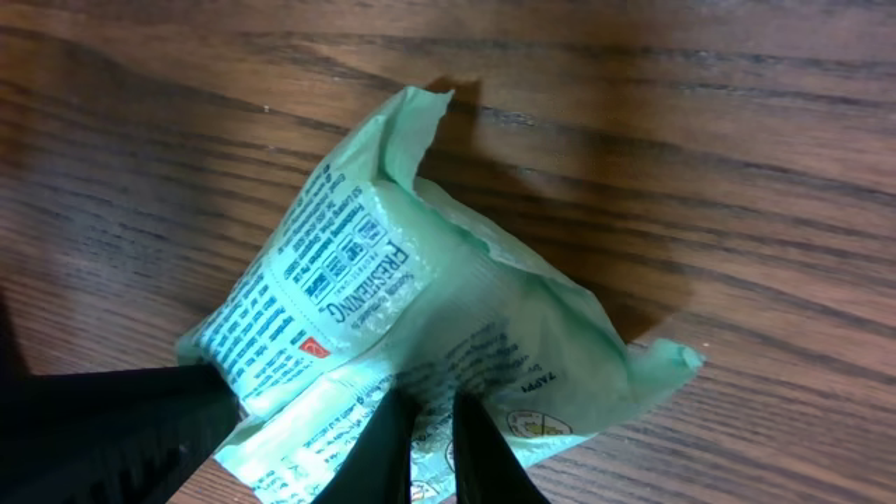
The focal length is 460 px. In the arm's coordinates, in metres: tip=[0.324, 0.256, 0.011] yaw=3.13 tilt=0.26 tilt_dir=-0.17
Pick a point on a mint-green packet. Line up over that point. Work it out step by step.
Mint-green packet: pixel (394, 294)
Where the gripper would land: (443, 416)
Gap right in the image ≈ -0.007 m
Gap up in the image ≈ 0.031 m
Image right, in the arm's axes = (cos(yaw), sin(yaw)) = (cos(3.13), sin(3.13)) = (-1.000, 0.012)
Image up, in the arm's axes = (-sin(yaw), cos(yaw)) = (-0.012, -1.000)
Move = gap right × image right + gap up × image up = -0.007 × (-1.000, 0.012) + 0.031 × (-0.012, -1.000) = (0.007, -0.031) m
New position = tip + move = (0.324, 0.256) + (0.007, -0.031) = (0.331, 0.225) m
Distance to move = √(0.007² + (-0.031)²) = 0.032 m
Lined up already (within 0.02 m)? 0.032 ≥ 0.02, so no
